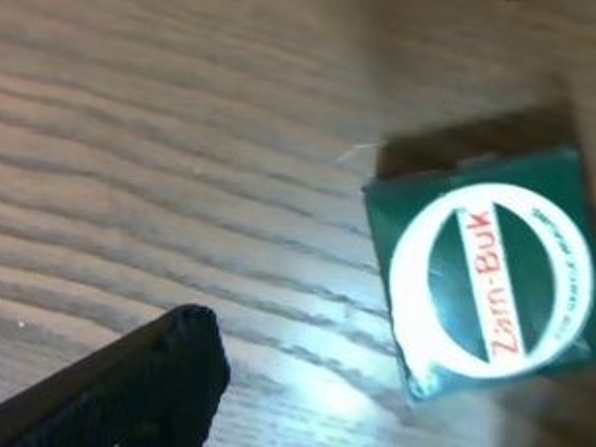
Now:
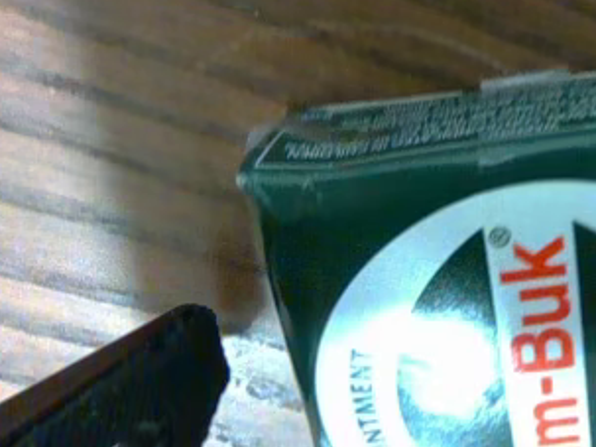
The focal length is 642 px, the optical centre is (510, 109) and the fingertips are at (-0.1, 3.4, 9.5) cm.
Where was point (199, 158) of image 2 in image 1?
[334, 208]
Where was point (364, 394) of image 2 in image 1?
[412, 286]
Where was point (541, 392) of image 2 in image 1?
[489, 284]
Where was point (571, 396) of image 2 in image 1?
[501, 287]
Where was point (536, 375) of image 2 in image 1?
[485, 275]
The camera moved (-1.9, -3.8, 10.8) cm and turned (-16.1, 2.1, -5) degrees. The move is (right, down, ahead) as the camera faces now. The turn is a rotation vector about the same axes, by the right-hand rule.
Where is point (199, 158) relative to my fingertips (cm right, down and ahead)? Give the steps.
Match in image 1: (334, 208)
Lens distortion: small
With the camera's turn undone = (334, 208) rotated by (16.1, -2.1, 5) degrees = (308, 10)
Disparity in y = 10 - 158 = -148 px
Pixels from centre = 10 - 109 = -99 px
Depth = (focal length * move down - pixels from centre * move ahead) / disparity = (642 * (-3.8) - (-99) * 10.8) / (-148) = (-2439.6 - (-1069.2)) / (-148) = -1370.4 / (-148) = 9.3 cm
Right of the camera = (x - centre x) * depth / focal length = (199 - 510) * 9.3 / 642 = -4.5 cm
Down from the camera = (y - centre y) * depth / focal length = (158 - 109) * 9.3 / 642 = 0.7 cm
From the fingertips = (right, down, depth) - fingertips = (-4.5, 0.7, 9.3) - (-0.1, 3.4, 9.5) = (-4.4, -2.7, -0.2) cm
Between the fingers? no
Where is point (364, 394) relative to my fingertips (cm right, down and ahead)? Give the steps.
Match in image 1: (412, 286)
Lens distortion: small
With the camera's turn undone = (412, 286) rotated by (16.1, -2.1, 5) degrees = (385, 92)
Disparity in y = 92 - 394 = -302 px
Pixels from centre = 92 - 109 = -17 px
Depth = (focal length * move down - pixels from centre * move ahead) / disparity = (642 * (-3.8) - (-17) * 10.8) / (-302) = (-2439.6 - (-183.6)) / (-302) = -2256 / (-302) = 7.5 cm
Right of the camera = (x - centre x) * depth / focal length = (364 - 510) * 7.5 / 642 = -1.7 cm
Down from the camera = (y - centre y) * depth / focal length = (394 - 109) * 7.5 / 642 = 3.3 cm
From the fingertips = (right, down, depth) - fingertips = (-1.7, 3.3, 7.5) - (-0.1, 3.4, 9.5) = (-1.6, -0.1, -2.0) cm
Between the fingers? yes
